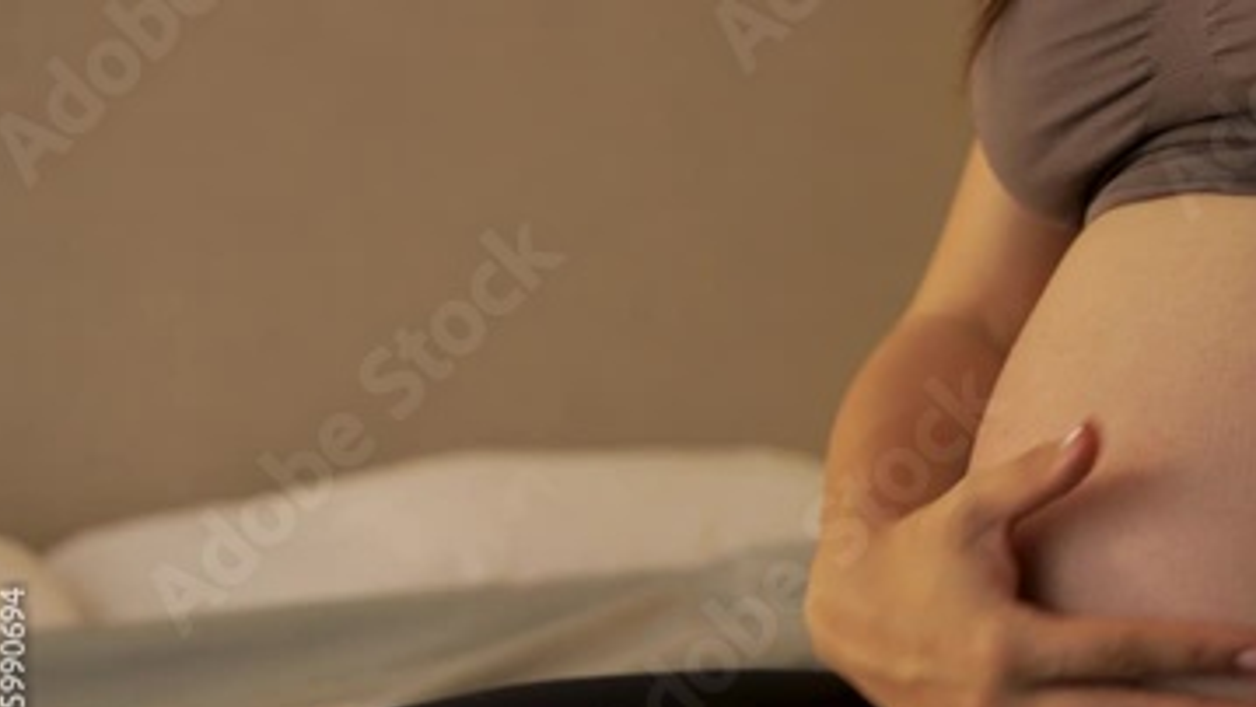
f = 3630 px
### Find the distance between the pillow seen at [446, 526] and the camera.
Options: 2.91 m | 1.33 m
2.91 m

### So is the surface at [1226, 19] further from the camera than 0.76 m, would you say?
Options: No | Yes
Yes

### From the camera's point of view, is the surface at [232, 120] more than 6.1 m away?
Options: Yes | No
No

### From this vantage point, how far off is the surface at [634, 516]?
Options: 6.00 m | 24.87 m | 2.95 m | 12.22 m
2.95 m

### Could you work out the distance between the pillow seen at [446, 526] and the surface at [232, 120]?
Options: 0.21 m | 0.41 m | 0.29 m
0.41 m

